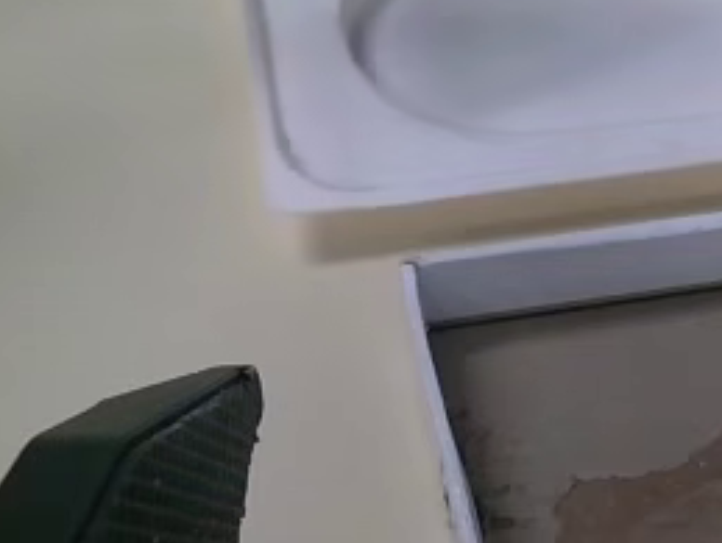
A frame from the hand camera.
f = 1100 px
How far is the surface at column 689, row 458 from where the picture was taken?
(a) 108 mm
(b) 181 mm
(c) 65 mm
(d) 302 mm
b
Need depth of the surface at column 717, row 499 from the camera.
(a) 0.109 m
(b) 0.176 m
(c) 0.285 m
b
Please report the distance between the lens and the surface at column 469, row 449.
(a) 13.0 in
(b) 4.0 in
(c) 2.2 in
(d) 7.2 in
d
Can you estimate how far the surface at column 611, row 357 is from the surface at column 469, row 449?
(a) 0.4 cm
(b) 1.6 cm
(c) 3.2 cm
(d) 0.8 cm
c
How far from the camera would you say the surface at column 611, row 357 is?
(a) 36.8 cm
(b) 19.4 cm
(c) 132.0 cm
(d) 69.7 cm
b
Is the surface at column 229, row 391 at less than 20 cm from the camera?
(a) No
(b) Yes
b
